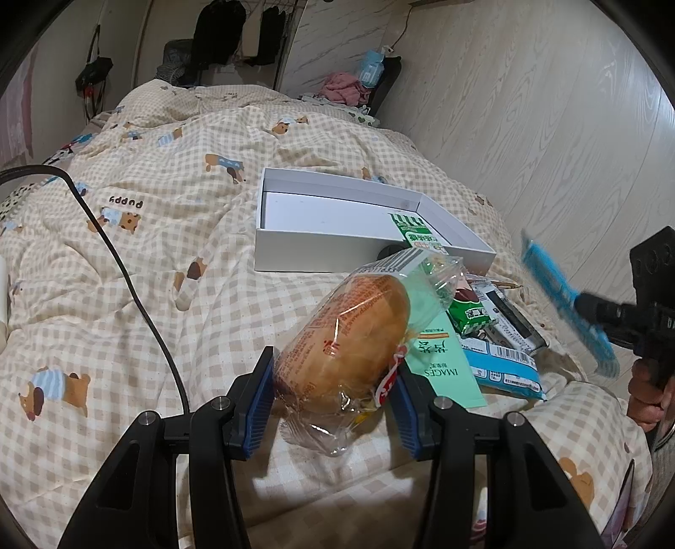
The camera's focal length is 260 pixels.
(1) Looking at the picture, what's the actual width of the bread bun? (in inches) Just the number.
Solution: 1.3
(2) From where this photo was taken, how far away is the white box? (in inches) Just the number.
Solution: 12.0
